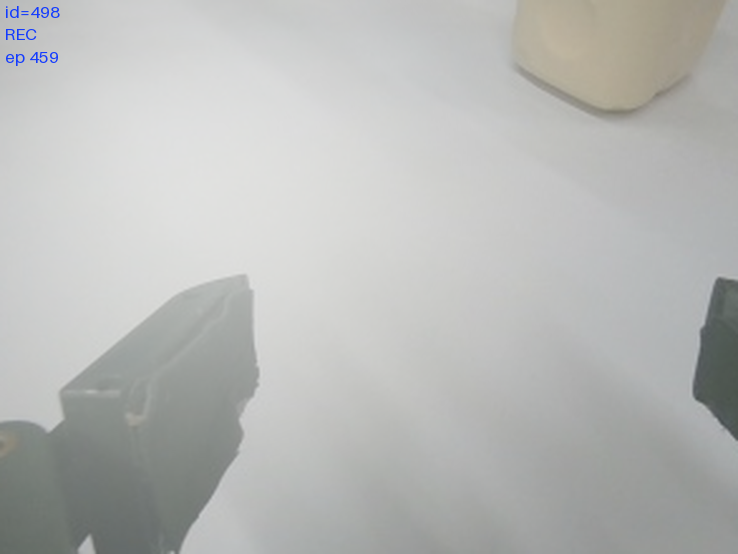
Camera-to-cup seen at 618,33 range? Estimated at 23 cm.
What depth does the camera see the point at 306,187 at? Its depth is about 25 cm.
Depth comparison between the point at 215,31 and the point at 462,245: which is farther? That would be the point at 215,31.
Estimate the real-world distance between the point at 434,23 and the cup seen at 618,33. ~13 cm
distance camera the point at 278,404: Maybe 18 cm.
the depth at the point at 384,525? Its depth is about 16 cm.
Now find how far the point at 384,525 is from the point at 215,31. Estimated: 30 cm.
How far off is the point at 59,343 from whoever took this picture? The point at 59,343 sits about 21 cm away.
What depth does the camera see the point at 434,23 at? It's 33 cm away.
